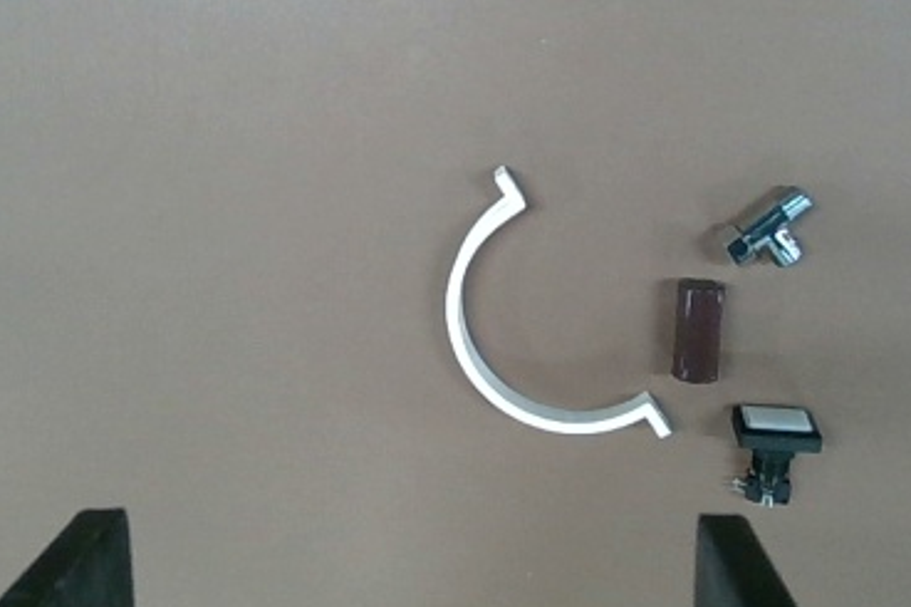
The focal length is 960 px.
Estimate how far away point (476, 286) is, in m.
0.627
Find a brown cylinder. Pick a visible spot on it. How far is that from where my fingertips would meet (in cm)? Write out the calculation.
Where the fingertips would meet: at (412, 569), depth ≈ 16.4 cm
Brown cylinder: at (699, 296), depth ≈ 59.0 cm
Forward = object depth - fingertip depth = 59.0 - 16.4 = 42.6 cm
Right of the fingertips ≈ 14.9 cm
Down from the fingertips ≈ -0.7 cm
Total distance = √(forward² + right² + down²) = √(42.6² + 14.9² + (-0.7)²) = 45.1 cm
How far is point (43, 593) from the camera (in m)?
0.123
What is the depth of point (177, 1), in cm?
61.5
